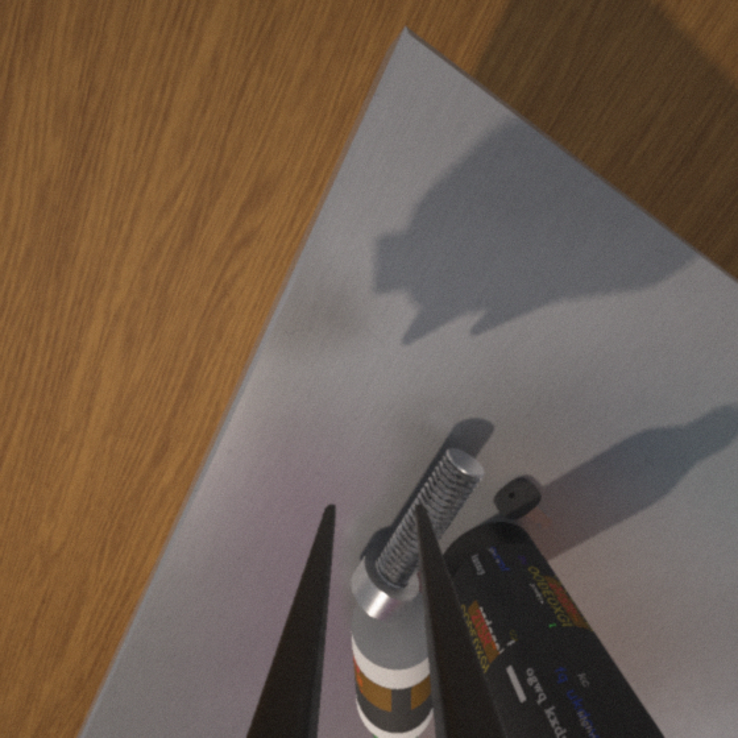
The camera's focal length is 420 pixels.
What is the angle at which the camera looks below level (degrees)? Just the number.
63
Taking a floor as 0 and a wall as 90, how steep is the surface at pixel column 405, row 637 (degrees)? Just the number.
90
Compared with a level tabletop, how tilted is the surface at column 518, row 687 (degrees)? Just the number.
90
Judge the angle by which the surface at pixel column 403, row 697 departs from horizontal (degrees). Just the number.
2
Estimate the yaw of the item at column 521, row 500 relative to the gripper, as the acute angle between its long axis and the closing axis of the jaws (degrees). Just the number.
46
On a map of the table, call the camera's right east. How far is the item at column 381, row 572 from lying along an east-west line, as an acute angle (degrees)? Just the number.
63
